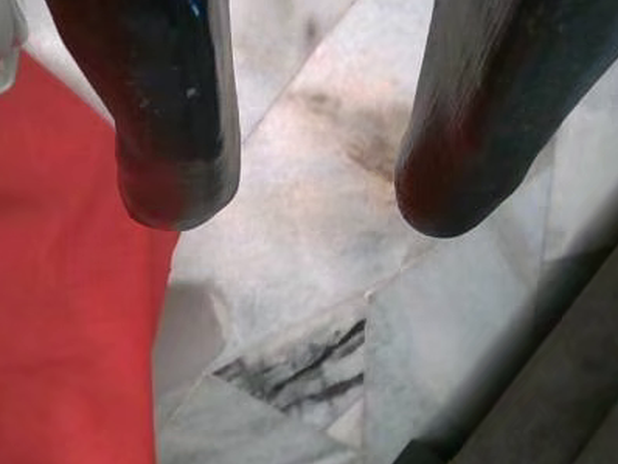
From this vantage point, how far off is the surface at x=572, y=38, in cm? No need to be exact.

roughly 6 cm

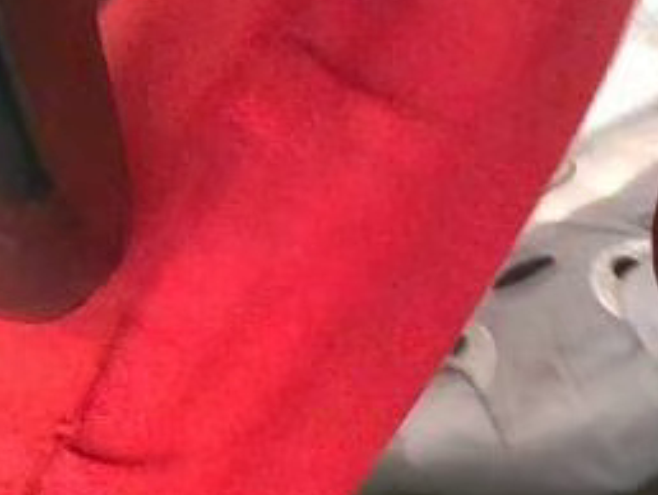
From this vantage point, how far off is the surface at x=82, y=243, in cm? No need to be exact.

roughly 9 cm

